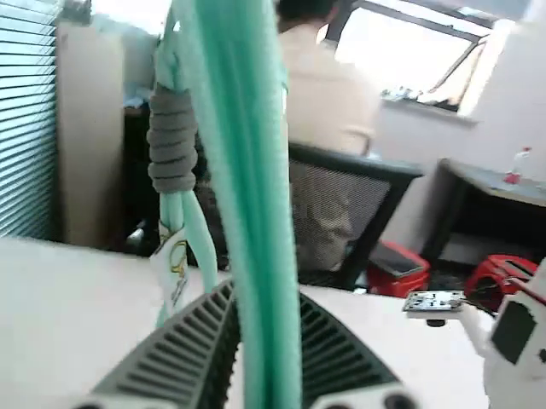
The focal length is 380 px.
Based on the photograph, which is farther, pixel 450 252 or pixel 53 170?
pixel 450 252

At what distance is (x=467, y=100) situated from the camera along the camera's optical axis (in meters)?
2.070

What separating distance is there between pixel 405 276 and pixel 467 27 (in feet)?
4.427

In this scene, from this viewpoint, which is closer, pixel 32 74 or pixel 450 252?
pixel 32 74

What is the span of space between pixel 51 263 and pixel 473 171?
2136mm

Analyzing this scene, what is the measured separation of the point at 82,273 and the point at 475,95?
2.167 m

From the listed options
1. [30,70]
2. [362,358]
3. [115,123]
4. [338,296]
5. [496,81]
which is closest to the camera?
[362,358]

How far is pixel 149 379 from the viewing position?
0.274 feet

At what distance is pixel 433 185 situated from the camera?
2311 mm

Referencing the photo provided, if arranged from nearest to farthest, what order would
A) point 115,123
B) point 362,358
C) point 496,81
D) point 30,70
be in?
point 362,358 < point 30,70 < point 115,123 < point 496,81

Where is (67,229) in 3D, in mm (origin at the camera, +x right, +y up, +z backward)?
(-571, -69, -1073)

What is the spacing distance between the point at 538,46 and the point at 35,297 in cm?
240.7

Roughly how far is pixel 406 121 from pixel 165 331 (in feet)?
7.521

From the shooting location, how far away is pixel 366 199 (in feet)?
2.257

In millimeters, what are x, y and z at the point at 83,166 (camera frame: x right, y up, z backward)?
(-520, 104, -1055)

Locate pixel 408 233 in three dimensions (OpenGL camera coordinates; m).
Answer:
(0.849, -0.185, -2.440)

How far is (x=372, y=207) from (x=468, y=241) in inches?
72.96

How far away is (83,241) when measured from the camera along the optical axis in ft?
3.680

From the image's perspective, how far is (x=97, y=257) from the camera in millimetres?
505

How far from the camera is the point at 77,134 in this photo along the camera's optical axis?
1.008m

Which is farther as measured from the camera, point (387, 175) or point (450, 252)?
point (450, 252)

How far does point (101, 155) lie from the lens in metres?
1.123

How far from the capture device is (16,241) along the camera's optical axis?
50.0 cm
